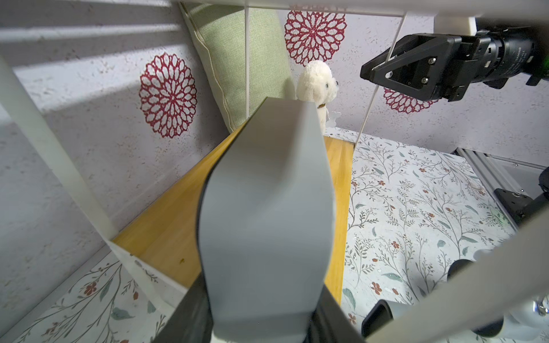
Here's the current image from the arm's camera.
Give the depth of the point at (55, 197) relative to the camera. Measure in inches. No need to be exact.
about 11 inches
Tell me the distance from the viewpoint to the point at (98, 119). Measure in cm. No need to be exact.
about 31 centimetres
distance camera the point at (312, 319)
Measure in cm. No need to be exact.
about 7 centimetres
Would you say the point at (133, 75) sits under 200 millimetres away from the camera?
no
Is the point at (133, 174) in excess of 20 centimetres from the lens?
yes
